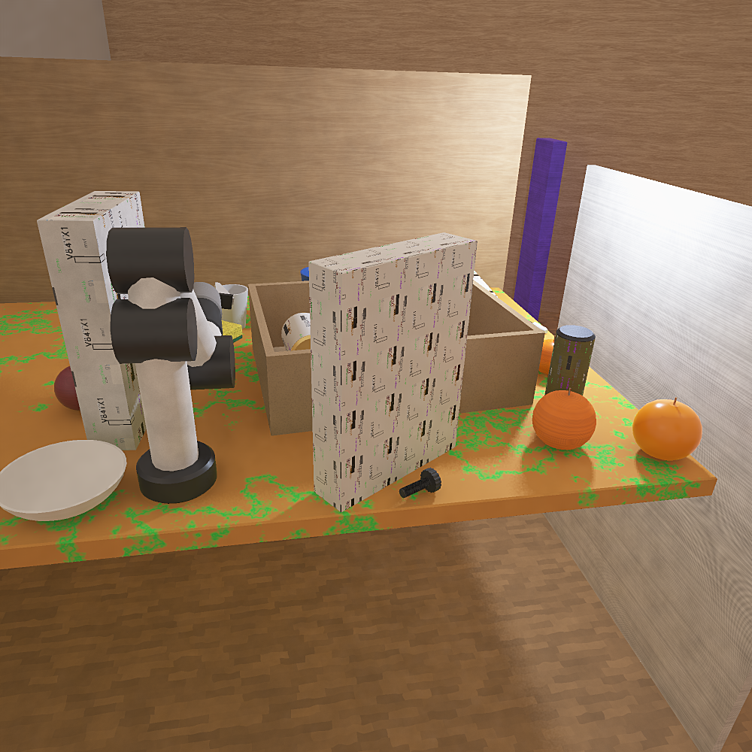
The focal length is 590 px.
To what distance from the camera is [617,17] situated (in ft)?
8.250

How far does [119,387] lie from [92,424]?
6.7 centimetres

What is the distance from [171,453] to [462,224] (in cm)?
90.2

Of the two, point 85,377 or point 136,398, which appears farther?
point 136,398

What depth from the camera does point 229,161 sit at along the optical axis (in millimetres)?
1180

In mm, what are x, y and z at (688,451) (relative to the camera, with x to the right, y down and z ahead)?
(398, 96, 746)

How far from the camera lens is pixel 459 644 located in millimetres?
1269

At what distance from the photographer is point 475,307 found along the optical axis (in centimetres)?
104.3

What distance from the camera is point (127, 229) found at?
596 mm

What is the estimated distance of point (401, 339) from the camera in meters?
0.632

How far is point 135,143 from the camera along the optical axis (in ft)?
3.726

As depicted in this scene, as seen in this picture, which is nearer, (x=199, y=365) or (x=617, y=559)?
(x=199, y=365)

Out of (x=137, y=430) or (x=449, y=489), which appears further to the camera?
(x=137, y=430)

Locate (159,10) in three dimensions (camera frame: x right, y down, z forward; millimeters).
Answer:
(-1155, -1943, 3120)

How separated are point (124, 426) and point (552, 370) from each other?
0.585 meters

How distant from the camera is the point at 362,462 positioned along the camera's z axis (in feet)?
2.164

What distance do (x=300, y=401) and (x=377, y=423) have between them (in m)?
0.174

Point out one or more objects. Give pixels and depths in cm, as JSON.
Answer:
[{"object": "box", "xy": [90, 311], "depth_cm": 67.5}, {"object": "can", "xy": [570, 359], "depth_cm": 81.3}]
